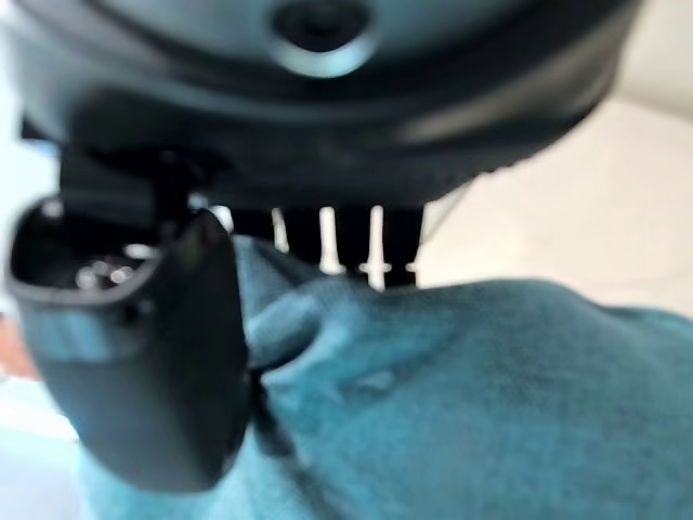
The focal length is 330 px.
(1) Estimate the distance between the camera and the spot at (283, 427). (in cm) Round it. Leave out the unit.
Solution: 9
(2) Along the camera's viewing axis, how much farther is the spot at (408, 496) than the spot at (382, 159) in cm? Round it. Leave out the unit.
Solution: 2
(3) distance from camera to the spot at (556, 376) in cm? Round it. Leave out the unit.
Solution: 9
